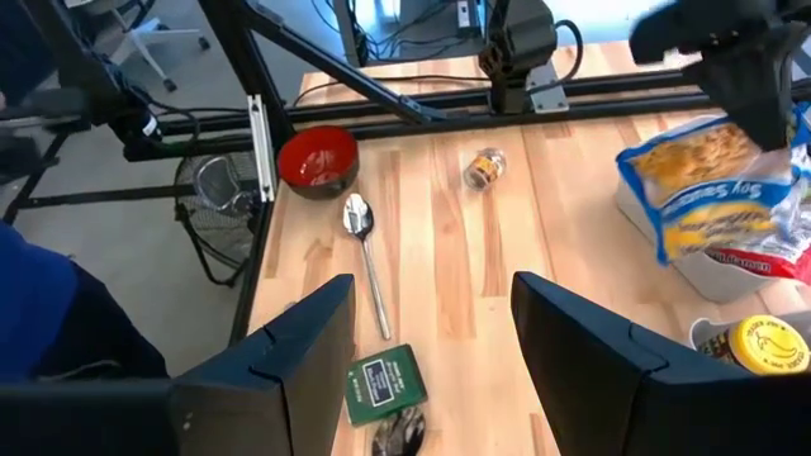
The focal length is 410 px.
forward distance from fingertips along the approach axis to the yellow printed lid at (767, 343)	17.2cm
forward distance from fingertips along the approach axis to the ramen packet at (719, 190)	28.7cm
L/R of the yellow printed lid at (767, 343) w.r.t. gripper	Right
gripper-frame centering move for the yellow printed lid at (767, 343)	27.4cm right; 14.4cm down
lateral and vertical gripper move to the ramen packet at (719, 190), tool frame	29.4cm right; 5.2cm down
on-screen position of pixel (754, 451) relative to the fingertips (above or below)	Below
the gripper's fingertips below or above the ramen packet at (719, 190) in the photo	Below
